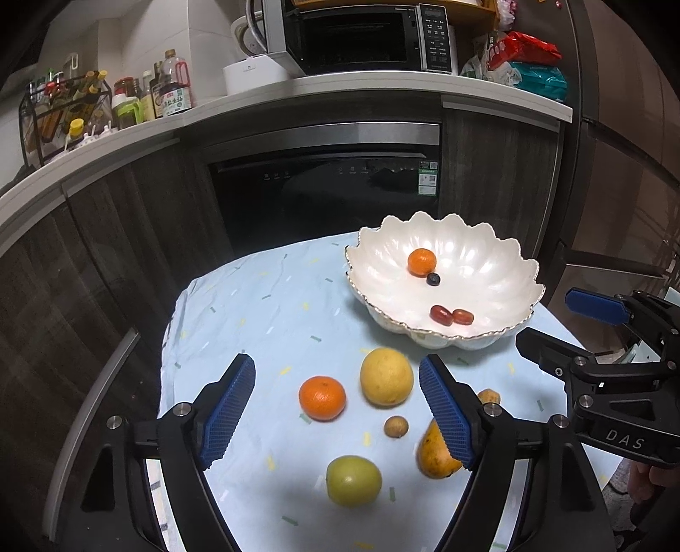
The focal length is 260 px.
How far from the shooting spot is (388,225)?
430mm

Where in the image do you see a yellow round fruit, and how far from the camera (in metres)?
[386, 377], 0.229 metres

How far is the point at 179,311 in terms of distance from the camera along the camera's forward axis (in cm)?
37.5

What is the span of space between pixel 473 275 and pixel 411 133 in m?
0.333

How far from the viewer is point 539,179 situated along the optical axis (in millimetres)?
461

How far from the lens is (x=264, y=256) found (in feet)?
1.619

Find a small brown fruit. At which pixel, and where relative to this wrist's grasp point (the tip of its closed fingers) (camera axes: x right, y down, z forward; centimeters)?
[396,426], offset (5.7, 9.4, 8.5)

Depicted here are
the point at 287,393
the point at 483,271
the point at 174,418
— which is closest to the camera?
the point at 174,418

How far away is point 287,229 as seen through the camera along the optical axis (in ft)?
2.288

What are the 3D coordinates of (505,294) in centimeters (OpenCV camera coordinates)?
(25.3, 0.9, 33.3)

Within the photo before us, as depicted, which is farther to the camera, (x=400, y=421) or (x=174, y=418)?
(x=400, y=421)

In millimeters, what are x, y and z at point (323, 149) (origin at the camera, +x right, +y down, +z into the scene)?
(-30, -319, 538)

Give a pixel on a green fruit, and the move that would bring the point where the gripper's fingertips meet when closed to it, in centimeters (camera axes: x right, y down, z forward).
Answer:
(353, 480), offset (1.3, 11.1, 2.8)

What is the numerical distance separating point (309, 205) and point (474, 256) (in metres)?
0.420

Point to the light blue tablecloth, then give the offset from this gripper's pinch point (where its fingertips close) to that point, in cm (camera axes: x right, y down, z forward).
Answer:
(264, 305), offset (-11.0, -0.9, 25.6)

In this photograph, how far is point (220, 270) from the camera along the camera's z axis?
18.50 inches

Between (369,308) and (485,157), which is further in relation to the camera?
(485,157)

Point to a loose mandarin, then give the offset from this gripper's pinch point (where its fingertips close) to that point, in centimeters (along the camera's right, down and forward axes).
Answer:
(323, 398), offset (-1.2, 6.8, 10.0)

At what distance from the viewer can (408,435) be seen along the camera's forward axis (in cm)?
22.2

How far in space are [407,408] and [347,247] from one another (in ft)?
0.741

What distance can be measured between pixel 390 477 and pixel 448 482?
5.5cm

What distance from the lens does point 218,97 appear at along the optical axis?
0.646 m

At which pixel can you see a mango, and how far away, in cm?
(436, 457), 17.4 cm
